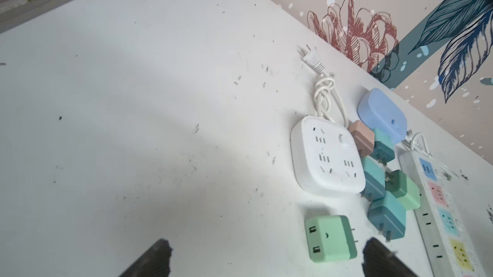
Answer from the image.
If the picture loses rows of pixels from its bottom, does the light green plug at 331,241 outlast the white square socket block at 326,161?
No
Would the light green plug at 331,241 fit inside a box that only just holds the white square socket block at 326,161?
Yes
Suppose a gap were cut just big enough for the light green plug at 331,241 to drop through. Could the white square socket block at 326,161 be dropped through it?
No
